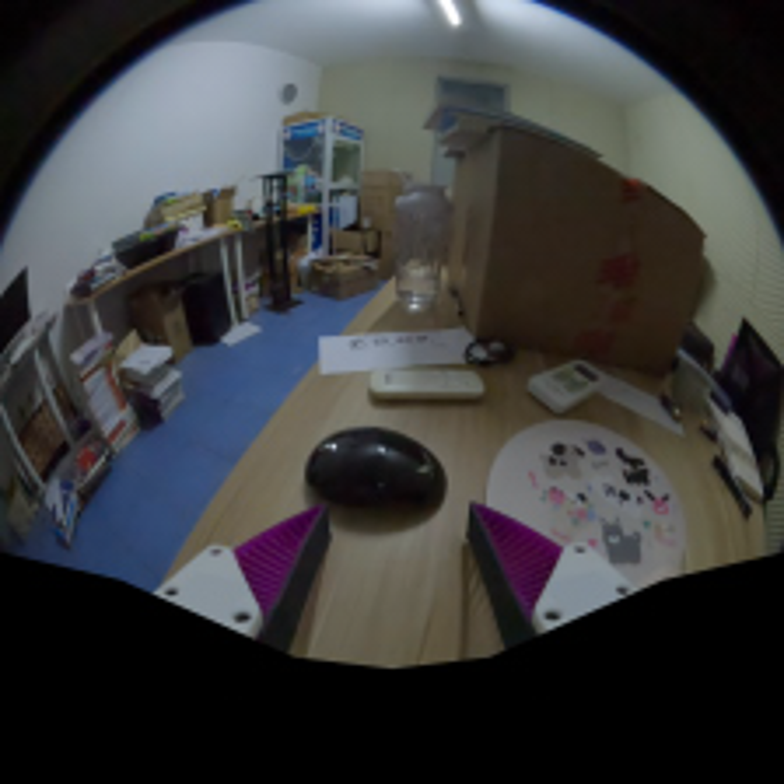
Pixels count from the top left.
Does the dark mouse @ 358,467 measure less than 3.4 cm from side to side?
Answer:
No.
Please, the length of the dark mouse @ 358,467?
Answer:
9.4 cm.
